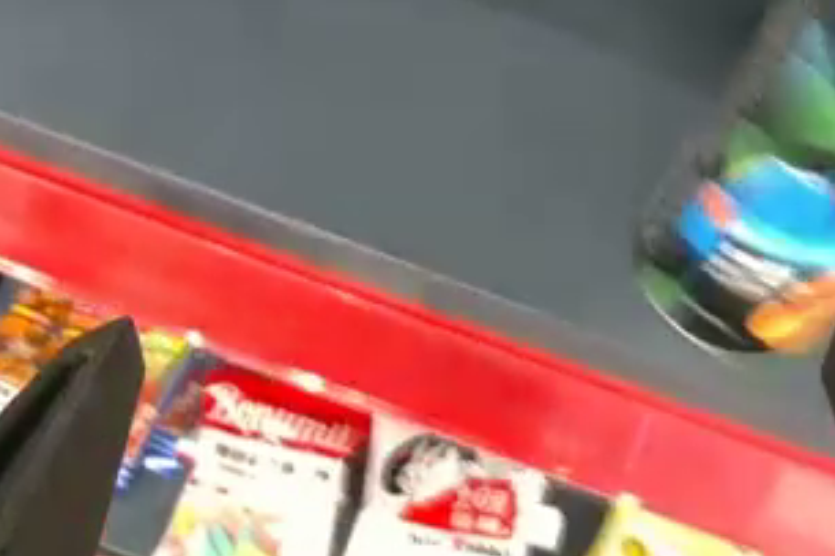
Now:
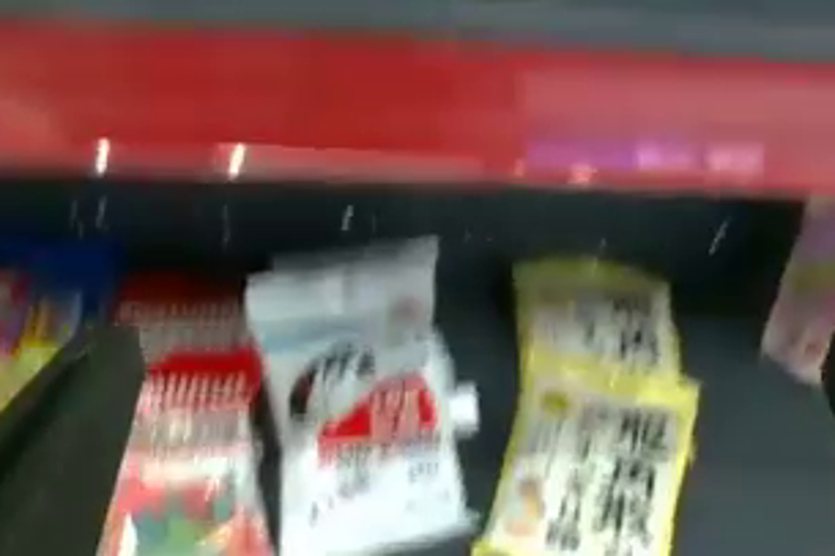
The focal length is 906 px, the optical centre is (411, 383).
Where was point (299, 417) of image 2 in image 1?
[391, 482]
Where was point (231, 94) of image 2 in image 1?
[431, 367]
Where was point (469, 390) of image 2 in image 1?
[555, 512]
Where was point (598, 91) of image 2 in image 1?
[783, 481]
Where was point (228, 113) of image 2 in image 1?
[422, 380]
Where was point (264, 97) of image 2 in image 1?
[460, 379]
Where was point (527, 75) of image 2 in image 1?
[719, 447]
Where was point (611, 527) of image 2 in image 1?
out of view
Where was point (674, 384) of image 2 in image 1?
out of view
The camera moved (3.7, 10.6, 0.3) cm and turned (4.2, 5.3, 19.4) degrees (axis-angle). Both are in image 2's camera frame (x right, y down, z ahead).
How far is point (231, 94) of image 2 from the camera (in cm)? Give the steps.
Same point in image 1: (431, 367)
Lens distortion: small
Corrected for the turn = (431, 367) rotated by (-4.2, -5.3, -19.4) degrees = (353, 441)
Parallax in y = 441 − 94 = 347 px
Pixels from centre = 441 − 383 = 58 px
Depth = (focal length × move down − pixels from centre × move ahead) / parallax = (906 × 10.6 − 58 × 0.3) / 347 = (9603.6 − 17.4) / 347 = 9586.2 / 347 = 27.6 cm
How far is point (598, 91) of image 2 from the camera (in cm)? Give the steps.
Same point in image 1: (783, 481)
Lens distortion: small
Corrected for the turn = (783, 481) rotated by (-4.2, -5.3, -19.4) degrees = (713, 431)
Parallax in y = 431 − 91 = 340 px
Pixels from centre = 431 − 383 = 48 px
Depth = (focal length × move down − pixels from centre × move ahead) / parallax = (906 × 10.6 − 48 × 0.3) / 340 = (9603.6 − 14.4) / 340 = 9589.2 / 340 = 28.2 cm
